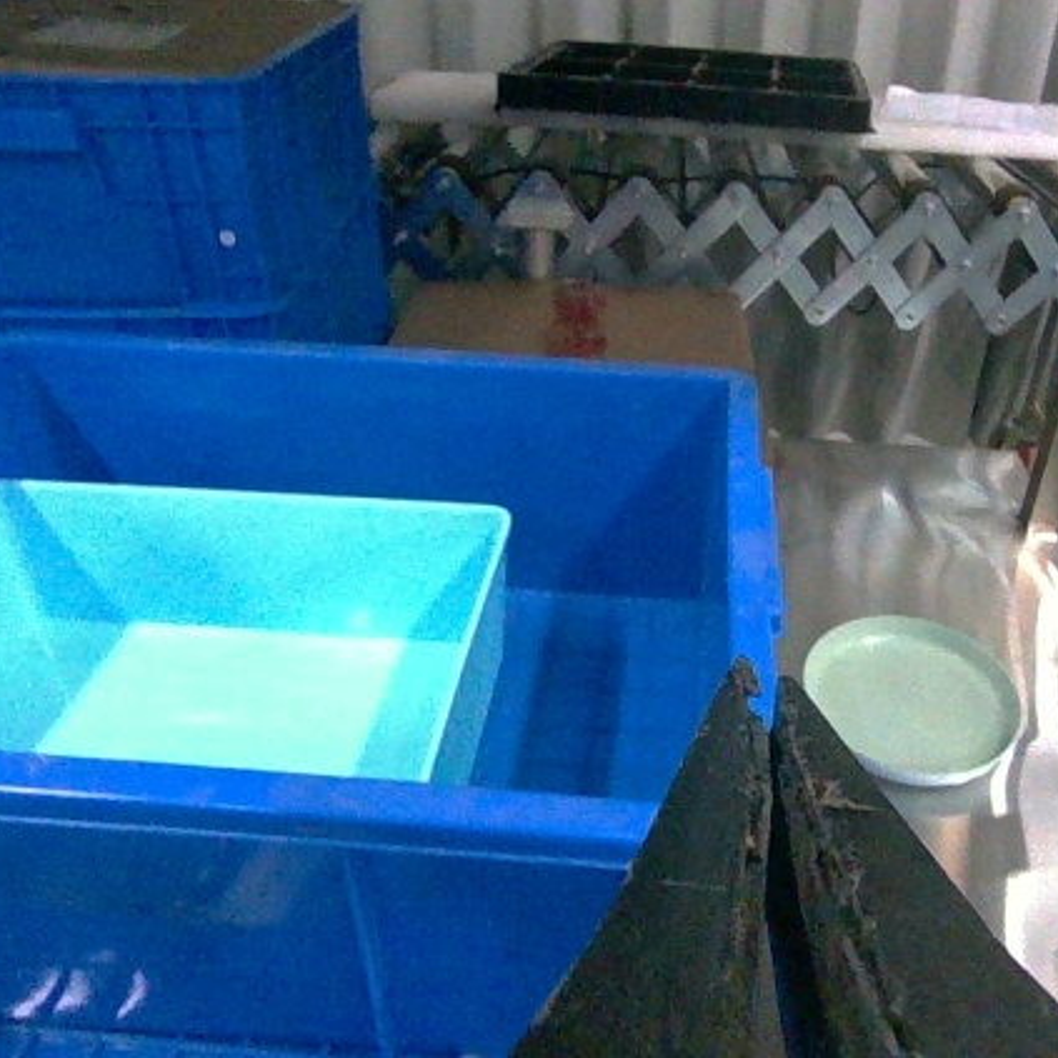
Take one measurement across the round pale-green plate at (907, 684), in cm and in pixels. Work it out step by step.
Real size ~ 18.0 cm
Endpoints: (856, 618), (979, 776)
Size in pixels = sqrt((979 - 856)**2 + (776 - 618)**2) = 200 px
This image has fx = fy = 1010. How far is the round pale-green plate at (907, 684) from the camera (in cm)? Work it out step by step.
Depth = focal length * real size / size in pixels = 1010 * 18.0 / 200 = 90.9 cm
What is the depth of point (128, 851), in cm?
33.4
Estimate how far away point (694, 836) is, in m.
0.07
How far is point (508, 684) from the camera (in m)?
0.61
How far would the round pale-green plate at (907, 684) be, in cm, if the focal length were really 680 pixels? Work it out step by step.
Depth = focal length * real size / size in pixels = 680 * 18.0 / 200 = 61.2 cm
